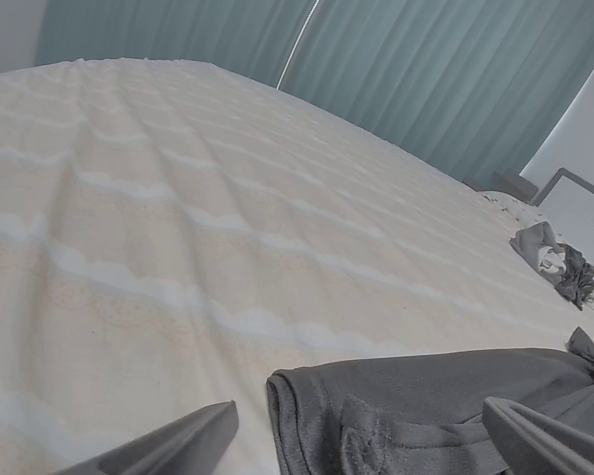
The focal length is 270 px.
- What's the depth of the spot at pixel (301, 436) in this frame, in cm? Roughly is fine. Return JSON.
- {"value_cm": 9}
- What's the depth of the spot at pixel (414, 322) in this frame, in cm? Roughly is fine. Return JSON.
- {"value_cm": 18}
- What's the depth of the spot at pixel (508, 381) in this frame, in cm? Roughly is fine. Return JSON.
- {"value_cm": 15}
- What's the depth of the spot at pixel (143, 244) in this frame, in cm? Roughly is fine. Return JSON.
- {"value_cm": 15}
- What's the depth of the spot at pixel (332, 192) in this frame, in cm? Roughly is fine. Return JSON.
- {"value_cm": 33}
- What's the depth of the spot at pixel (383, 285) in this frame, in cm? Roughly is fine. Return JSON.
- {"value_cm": 21}
